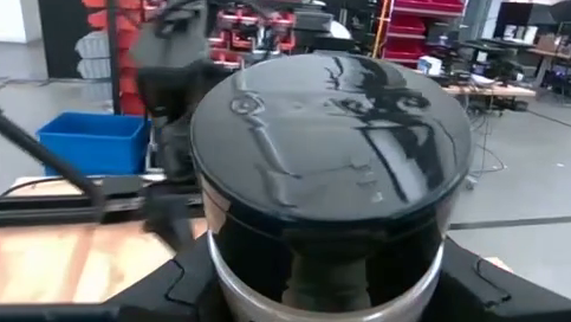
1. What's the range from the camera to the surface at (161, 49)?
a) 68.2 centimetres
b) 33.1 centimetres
b)
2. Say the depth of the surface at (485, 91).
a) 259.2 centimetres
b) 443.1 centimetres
a)
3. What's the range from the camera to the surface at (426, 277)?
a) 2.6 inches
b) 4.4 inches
a)
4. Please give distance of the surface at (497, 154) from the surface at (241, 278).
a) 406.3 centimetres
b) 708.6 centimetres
a)
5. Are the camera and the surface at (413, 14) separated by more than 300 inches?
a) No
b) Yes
a)
